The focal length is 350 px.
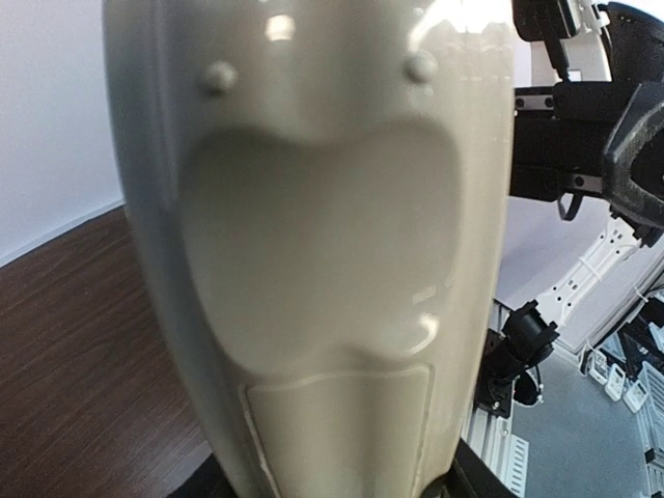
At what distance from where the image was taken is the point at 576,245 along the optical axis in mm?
611

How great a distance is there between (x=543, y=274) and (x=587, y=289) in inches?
10.09

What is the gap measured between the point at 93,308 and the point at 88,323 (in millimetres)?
26

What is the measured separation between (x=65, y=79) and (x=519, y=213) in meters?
0.848

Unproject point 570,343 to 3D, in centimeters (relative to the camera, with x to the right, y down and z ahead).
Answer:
(53.9, 19.8, 68.5)

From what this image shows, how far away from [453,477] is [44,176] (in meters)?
0.650

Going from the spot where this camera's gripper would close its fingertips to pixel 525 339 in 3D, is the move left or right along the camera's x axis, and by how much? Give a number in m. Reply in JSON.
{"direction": "right", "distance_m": 0.280}

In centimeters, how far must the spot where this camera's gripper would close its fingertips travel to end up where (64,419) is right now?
37.1

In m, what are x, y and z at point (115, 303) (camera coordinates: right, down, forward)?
(-0.313, 0.061, 0.413)

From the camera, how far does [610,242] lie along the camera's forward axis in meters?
0.411

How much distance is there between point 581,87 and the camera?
13.0 cm

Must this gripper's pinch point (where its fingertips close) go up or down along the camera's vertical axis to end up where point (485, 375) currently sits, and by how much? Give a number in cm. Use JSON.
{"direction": "down", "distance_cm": 14.2}

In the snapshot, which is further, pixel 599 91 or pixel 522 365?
pixel 522 365

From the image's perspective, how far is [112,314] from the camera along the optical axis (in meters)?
0.399

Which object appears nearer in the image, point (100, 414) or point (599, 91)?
point (599, 91)

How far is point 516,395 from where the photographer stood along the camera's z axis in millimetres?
527

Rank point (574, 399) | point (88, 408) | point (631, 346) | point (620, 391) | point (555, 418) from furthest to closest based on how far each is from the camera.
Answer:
point (631, 346)
point (620, 391)
point (574, 399)
point (555, 418)
point (88, 408)

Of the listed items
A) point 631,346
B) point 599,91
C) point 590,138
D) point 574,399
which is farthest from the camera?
point 631,346

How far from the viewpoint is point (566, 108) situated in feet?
0.463

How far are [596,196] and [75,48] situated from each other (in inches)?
25.61

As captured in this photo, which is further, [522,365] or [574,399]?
[574,399]

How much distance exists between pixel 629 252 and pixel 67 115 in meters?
0.890

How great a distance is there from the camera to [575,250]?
61.7 cm

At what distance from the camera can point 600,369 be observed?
63.3cm

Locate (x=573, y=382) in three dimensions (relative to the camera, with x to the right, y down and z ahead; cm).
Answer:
(49.3, 26.0, 59.9)

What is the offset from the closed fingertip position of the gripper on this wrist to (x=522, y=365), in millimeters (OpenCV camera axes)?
(290, 117, 399)

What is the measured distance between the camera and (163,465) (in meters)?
0.287
